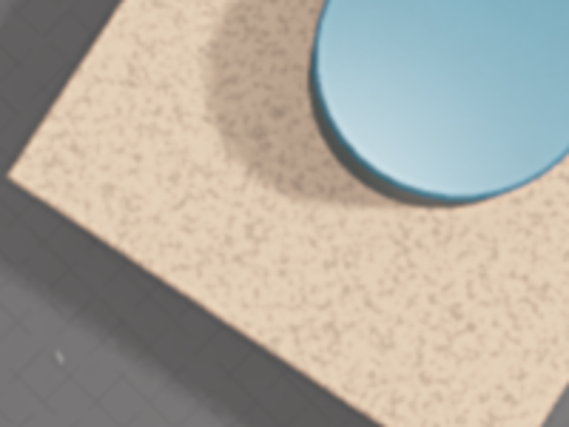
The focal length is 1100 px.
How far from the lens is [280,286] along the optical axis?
0.24 meters

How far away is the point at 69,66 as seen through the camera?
11.65 inches

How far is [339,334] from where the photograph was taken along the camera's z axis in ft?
0.79

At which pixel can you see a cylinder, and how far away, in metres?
[456, 64], 0.219 metres

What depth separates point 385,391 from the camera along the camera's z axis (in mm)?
241

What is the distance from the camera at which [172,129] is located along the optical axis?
0.24 meters

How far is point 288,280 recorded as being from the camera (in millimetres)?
242

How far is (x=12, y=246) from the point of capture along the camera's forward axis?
29.2 centimetres

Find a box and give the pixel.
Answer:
[305,237]
